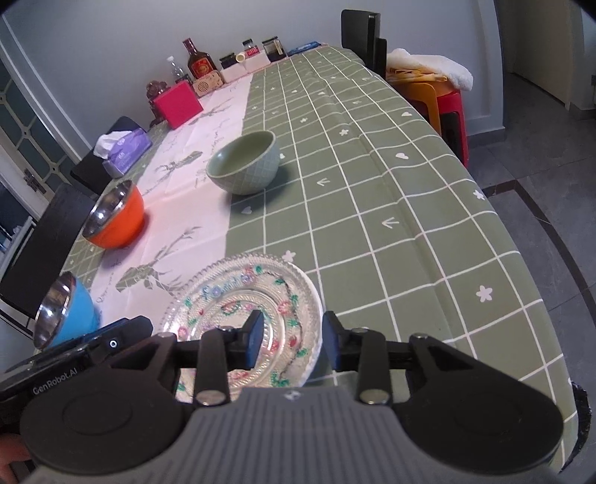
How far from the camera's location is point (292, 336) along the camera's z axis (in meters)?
0.193

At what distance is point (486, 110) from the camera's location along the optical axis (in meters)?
1.091

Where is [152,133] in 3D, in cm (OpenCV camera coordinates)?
(-52.3, -43.7, 87.9)

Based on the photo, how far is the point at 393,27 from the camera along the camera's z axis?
832 millimetres

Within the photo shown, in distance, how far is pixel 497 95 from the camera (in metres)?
1.002

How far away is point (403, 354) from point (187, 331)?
202mm

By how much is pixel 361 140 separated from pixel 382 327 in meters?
0.254

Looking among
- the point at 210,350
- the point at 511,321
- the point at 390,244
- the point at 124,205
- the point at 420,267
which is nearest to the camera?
the point at 210,350

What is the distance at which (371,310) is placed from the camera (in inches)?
7.93

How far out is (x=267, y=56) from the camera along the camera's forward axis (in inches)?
34.53

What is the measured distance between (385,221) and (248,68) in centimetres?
95.9

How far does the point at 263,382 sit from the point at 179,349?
0.110m

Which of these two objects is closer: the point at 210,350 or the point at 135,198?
the point at 210,350

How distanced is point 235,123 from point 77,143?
3.921 feet

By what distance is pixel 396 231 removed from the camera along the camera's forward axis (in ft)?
0.772

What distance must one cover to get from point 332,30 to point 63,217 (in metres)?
1.161

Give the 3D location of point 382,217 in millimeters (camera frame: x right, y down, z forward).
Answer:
(83, -31, 251)

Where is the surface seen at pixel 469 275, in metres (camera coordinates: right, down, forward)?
(0.135, 0.019, 0.183)

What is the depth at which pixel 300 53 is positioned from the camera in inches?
33.70

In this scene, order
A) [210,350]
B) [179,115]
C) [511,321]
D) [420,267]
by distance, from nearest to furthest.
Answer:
1. [210,350]
2. [511,321]
3. [420,267]
4. [179,115]

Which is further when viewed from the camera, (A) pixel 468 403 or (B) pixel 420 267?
(B) pixel 420 267

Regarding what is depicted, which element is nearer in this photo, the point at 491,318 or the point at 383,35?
the point at 491,318

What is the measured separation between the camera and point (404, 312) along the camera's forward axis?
18.9cm
